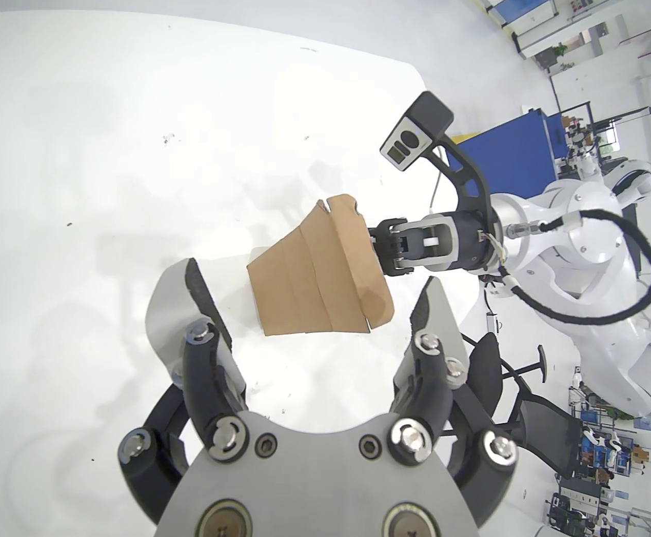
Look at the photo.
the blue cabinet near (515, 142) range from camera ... 114.5 cm.
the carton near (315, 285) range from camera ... 17.6 cm.
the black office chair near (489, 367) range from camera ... 136.9 cm.
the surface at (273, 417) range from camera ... 26.4 cm.
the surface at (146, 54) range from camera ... 21.6 cm.
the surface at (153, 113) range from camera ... 21.7 cm.
